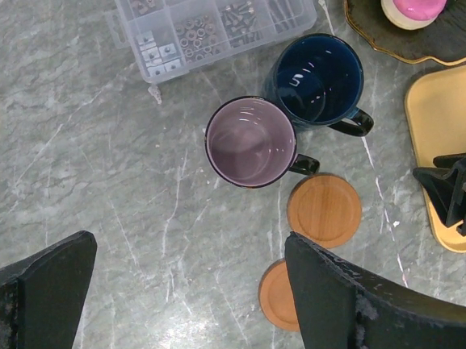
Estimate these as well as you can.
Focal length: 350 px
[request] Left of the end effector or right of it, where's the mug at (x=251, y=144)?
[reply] right
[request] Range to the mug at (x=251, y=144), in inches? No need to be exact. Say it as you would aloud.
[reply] sixteen inches
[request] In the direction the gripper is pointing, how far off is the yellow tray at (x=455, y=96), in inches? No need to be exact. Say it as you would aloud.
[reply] eleven inches
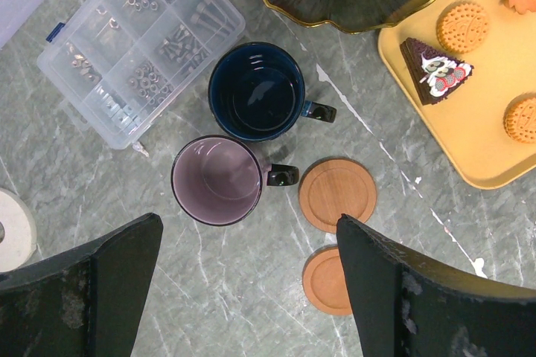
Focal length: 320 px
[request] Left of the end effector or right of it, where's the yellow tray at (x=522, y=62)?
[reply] right
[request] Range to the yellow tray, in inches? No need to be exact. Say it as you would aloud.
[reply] thirteen inches
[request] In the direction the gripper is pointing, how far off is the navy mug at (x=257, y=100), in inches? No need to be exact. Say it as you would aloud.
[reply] nine inches
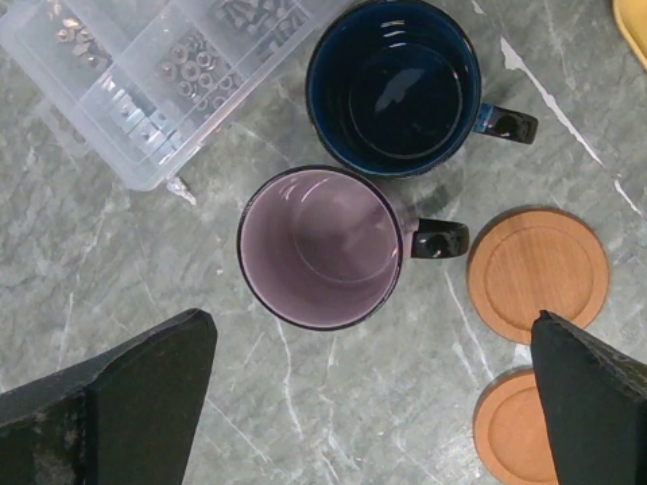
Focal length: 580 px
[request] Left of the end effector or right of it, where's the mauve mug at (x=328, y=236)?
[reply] left
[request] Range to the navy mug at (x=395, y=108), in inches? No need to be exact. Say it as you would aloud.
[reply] fifteen inches
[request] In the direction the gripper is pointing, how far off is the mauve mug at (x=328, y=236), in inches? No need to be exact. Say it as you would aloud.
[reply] seven inches
